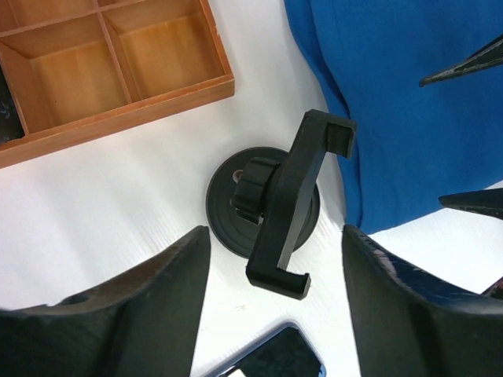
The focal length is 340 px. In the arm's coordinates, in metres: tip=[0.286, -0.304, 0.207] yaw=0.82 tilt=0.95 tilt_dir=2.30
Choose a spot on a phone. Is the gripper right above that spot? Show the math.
Phone: pixel (282, 356)
Where the gripper would land: (275, 231)
Gap right in the picture ≈ 0.027 m
Gap up in the picture ≈ -0.137 m
Picture right, in the arm's axes = (cos(yaw), sin(yaw)) = (cos(0.82), sin(0.82)) = (0.682, 0.731)
Picture up, in the arm's axes = (-sin(yaw), cos(yaw)) = (-0.731, 0.682)
Move = gap right * picture right + gap up * picture up = 0.027 * (0.682, 0.731) + (-0.137) * (-0.731, 0.682) = (0.119, -0.074) m
Target = tip + move = (0.286, -0.304) + (0.119, -0.074) = (0.405, -0.378) m
Length of the move = sqrt(0.119^2 + (-0.074)^2) = 0.140 m
Lined up (within 0.02 m)? 0.140 >= 0.02, so no
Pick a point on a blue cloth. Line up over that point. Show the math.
Blue cloth: pixel (458, 133)
Where the gripper would land: (275, 231)
Gap right in the picture ≈ 0.210 m
Gap up in the picture ≈ 0.087 m
Picture right, in the arm's axes = (cos(yaw), sin(yaw)) = (cos(0.82), sin(0.82)) = (0.682, 0.731)
Picture up, in the arm's axes = (-sin(yaw), cos(yaw)) = (-0.731, 0.682)
Move = gap right * picture right + gap up * picture up = 0.210 * (0.682, 0.731) + 0.087 * (-0.731, 0.682) = (0.080, 0.213) m
Target = tip + move = (0.286, -0.304) + (0.080, 0.213) = (0.366, -0.091) m
Length of the move = sqrt(0.080^2 + 0.213^2) = 0.228 m
Lined up to begin with (within 0.02 m)? 0.228 >= 0.02, so no
